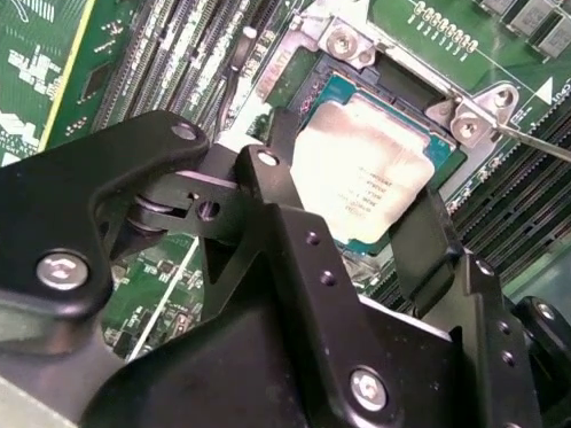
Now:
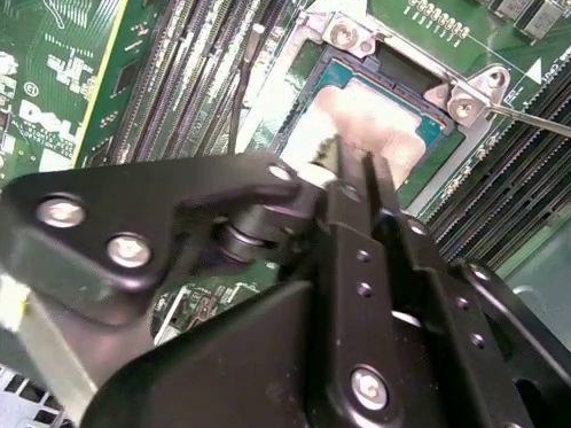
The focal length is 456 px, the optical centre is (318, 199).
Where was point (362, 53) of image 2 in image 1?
[361, 64]
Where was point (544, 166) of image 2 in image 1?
[548, 192]
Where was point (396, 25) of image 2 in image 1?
[398, 35]
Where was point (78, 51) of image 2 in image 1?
[44, 47]
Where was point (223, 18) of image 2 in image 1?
[207, 19]
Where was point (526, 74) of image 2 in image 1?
[536, 93]
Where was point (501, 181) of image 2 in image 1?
[503, 206]
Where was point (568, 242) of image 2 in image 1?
[569, 269]
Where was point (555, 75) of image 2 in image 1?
[566, 95]
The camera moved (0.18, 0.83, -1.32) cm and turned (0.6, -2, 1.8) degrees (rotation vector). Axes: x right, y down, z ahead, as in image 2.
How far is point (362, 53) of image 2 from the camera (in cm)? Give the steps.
Same point in image 1: (361, 64)
Lens distortion: small
With the camera's turn undone = (361, 64) rotated by (-0.6, 2, -1.8) degrees = (373, 67)
Parallax in y = 67 - 53 = 14 px
Pixels from centre = 67 - 199 = -132 px
Depth = (focal length * move down - pixels from centre * move ahead) / parallax = (456 * 0.83 - (-132) * (-1.32)) / 14 = (378.48 - 174.24) / 14 = 204.24 / 14 = 14.6 cm
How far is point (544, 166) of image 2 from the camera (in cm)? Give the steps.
Same point in image 1: (548, 192)
Lens distortion: small
With the camera's turn undone = (548, 192) rotated by (-0.6, 2, -1.8) degrees = (568, 189)
Parallax in x = 568 - 544 = 24 px
Pixels from centre = 568 - 318 = 250 px
Depth = (focal length * move right - pixels from centre * move ahead) / parallax = (456 * 0.18 - 250 * (-1.32)) / 24 = (82.08 - (-330)) / 24 = 412.08 / 24 = 17.2 cm
